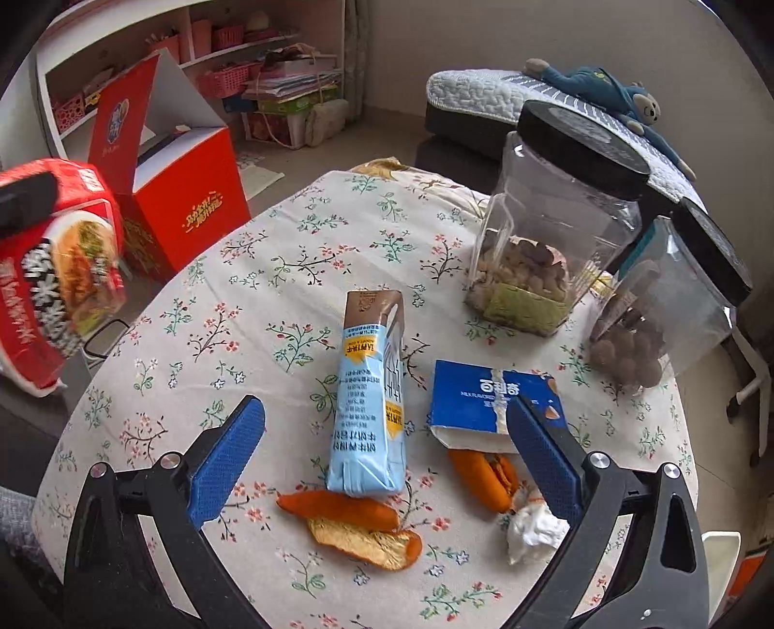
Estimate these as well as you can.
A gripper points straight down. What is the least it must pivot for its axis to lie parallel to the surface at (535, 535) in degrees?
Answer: 31 degrees
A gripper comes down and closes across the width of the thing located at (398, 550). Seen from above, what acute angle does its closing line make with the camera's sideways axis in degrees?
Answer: 86 degrees
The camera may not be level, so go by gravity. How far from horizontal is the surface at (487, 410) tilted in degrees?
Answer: 20 degrees
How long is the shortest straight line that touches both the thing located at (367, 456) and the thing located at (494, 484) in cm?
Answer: 3cm
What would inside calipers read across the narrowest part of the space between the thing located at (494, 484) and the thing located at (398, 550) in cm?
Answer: 4cm
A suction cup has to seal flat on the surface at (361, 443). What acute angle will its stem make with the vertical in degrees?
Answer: 5 degrees
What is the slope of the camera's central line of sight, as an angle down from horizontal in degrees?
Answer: 56 degrees
